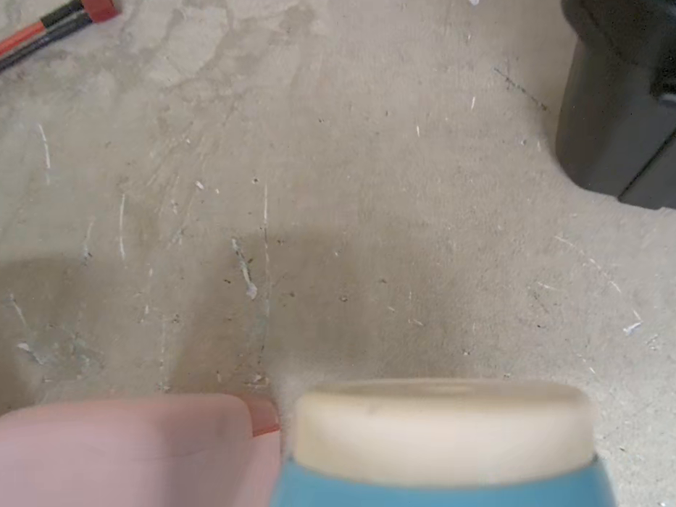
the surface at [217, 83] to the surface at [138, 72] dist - 3.7 cm.
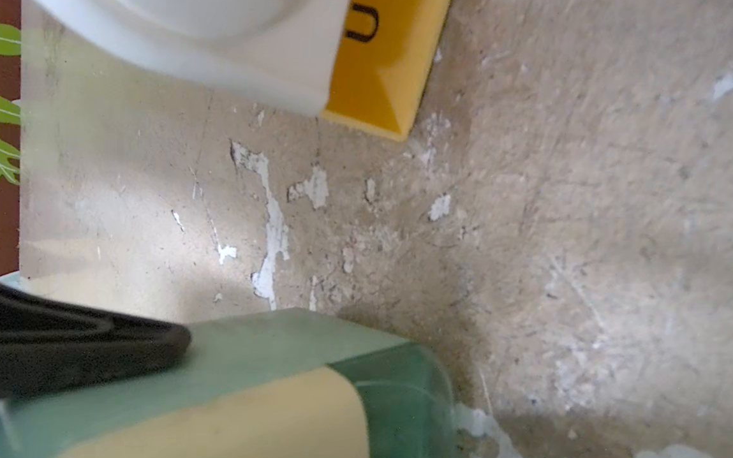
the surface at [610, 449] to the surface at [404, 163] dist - 8.4 cm.
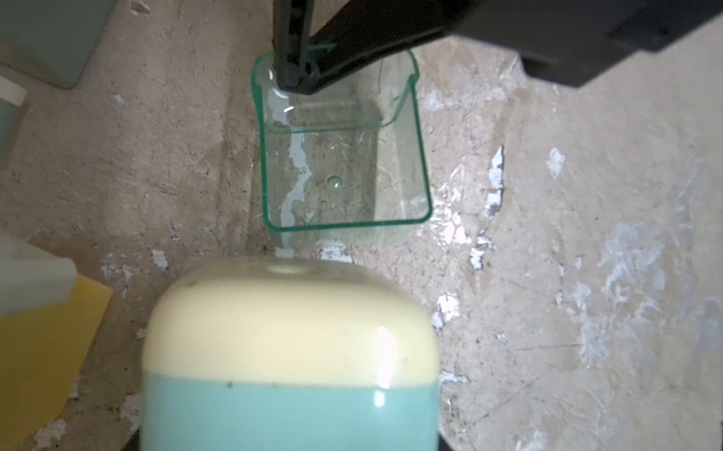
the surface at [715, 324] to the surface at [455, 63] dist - 13.8 cm.
